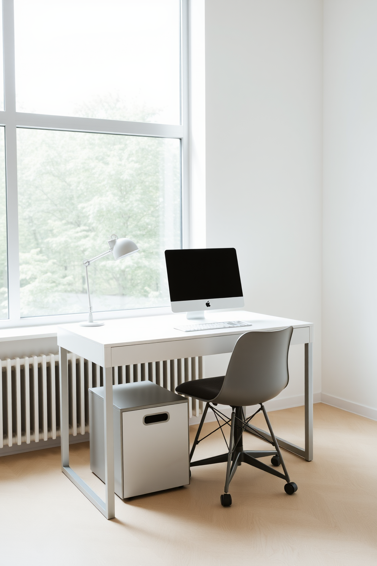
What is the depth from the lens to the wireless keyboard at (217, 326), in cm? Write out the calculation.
Edge pixels: (175, 329), (248, 322)
Real size across the line of sight ≈ 37.1 cm
Apparent size = √((248 - 175)² + (329 - 322)²) = 73 px
Focal length ≈ 520 px
Distance = focal length · real size / apparent size = 520 · 37.1 / 73 = 264.3 cm
